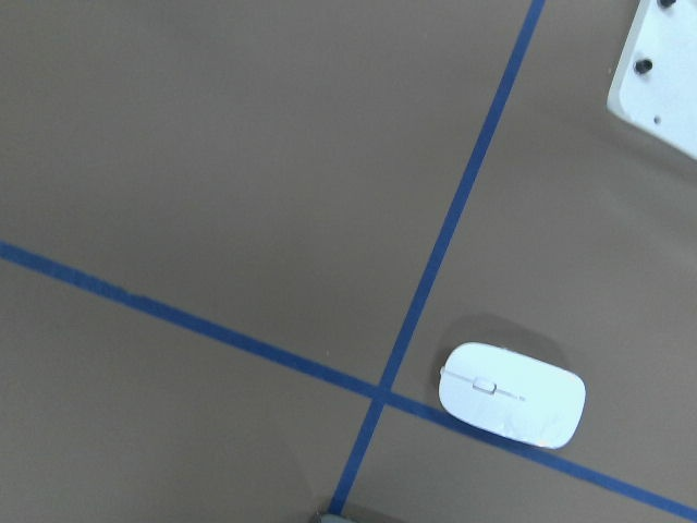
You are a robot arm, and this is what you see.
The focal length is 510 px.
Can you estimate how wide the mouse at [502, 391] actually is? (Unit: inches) 2
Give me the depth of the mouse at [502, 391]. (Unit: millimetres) 354
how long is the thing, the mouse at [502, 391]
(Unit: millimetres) 111
